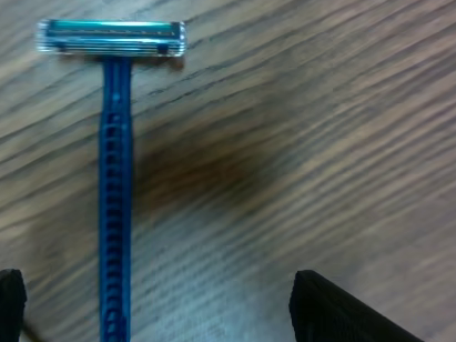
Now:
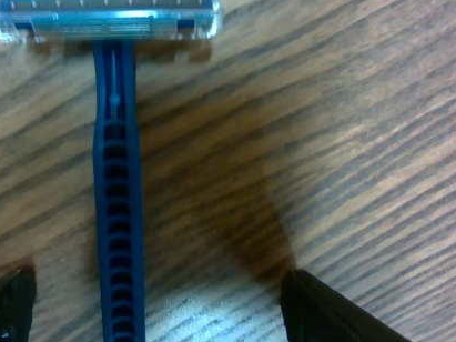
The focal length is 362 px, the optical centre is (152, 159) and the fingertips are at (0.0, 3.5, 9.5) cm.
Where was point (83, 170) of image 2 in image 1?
[91, 147]
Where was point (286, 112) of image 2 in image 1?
[235, 111]
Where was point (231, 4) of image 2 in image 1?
[197, 36]
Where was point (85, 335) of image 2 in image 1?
[86, 275]
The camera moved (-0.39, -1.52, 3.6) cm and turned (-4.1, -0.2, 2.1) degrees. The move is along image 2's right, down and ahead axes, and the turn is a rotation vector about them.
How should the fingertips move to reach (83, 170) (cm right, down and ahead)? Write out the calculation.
In image 1: (91, 147)
Lens distortion: small
Without the rotation = (91, 147) rotated by (4.1, 0.2, -2.1) degrees = (91, 123)
Shift in y = 123 - 170 = -47 px
Pixels from centre = 123 - 159 = -36 px
Depth = (focal length * move down - pixels from centre * move ahead) / shift = (362 * (-1.52) - (-36) * 3.6) / (-47) = (-550.24 - (-129.6)) / (-47) = -420.64 / (-47) = 8.9 cm
Right of the camera = (x - centre x) * depth / focal length = (83 - 152) * 8.9 / 362 = -1.7 cm
Down from the camera = (y - centre y) * depth / focal length = (170 - 159) * 8.9 / 362 = 0.3 cm
From the fingertips = (right, down, depth) - fingertips = (-1.7, 0.3, 8.9) - (0.0, 3.5, 9.5) = (-1.7, -3.2, -0.6) cm
If I closed now, would that point be between the fingertips? no
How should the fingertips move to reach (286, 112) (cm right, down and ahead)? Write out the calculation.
In image 1: (235, 111)
Lens distortion: small
Without the rotation = (235, 111) rotated by (4.1, 0.2, -2.1) degrees = (235, 81)
Shift in x = 235 - 286 = -51 px
Pixels from centre = 235 - 152 = 83 px
Depth = (focal length * move right - pixels from centre * move ahead) / shift = (362 * (-0.39) - 83 * 3.6) / (-51) = (-141.18 - 298.8) / (-51) = -439.98 / (-51) = 8.6 cm
Right of the camera = (x - centre x) * depth / focal length = (286 - 152) * 8.6 / 362 = 3.2 cm
Down from the camera = (y - centre y) * depth / focal length = (112 - 159) * 8.6 / 362 = -1.1 cm
From the fingertips = (right, down, depth) - fingertips = (3.2, -1.1, 8.6) - (0.0, 3.5, 9.5) = (3.2, -4.6, -0.9) cm
If I closed now, would that point be between the fingertips? no
